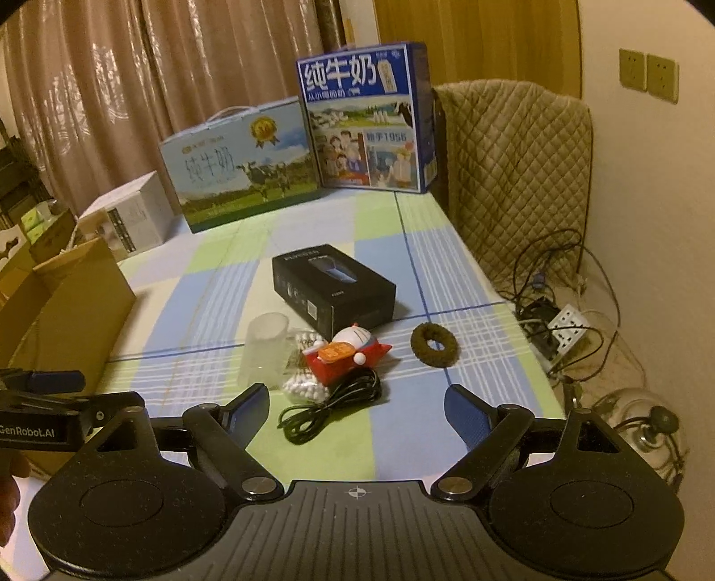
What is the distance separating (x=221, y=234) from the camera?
23.01 inches

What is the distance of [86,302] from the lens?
34.5 centimetres

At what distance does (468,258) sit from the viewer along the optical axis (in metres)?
0.42

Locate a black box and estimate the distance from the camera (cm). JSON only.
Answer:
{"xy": [333, 286], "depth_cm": 32.5}

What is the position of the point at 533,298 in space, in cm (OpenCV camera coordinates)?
(44.6, -2.8, 76.4)

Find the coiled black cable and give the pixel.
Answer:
(333,409)

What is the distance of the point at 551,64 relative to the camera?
20.30 inches

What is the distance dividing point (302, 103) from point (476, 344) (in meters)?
0.49

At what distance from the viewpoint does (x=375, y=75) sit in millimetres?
451

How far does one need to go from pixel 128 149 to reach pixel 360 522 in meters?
1.84

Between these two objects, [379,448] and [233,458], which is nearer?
[233,458]

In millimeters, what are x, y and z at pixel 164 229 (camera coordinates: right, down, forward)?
(-419, -174, 624)

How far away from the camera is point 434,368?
0.30m

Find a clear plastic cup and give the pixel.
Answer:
(263, 348)

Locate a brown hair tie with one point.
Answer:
[433,346]

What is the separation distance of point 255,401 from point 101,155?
6.144 feet

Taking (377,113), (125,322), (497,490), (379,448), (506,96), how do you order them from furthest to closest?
(506,96), (377,113), (125,322), (379,448), (497,490)

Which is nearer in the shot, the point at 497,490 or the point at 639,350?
the point at 497,490

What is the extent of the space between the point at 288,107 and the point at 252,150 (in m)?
0.10

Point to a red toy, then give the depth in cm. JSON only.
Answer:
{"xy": [346, 353], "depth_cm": 26.9}

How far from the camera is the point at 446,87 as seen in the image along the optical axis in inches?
20.94

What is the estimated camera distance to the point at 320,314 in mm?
317

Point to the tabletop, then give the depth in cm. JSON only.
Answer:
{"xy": [214, 286], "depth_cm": 46.1}
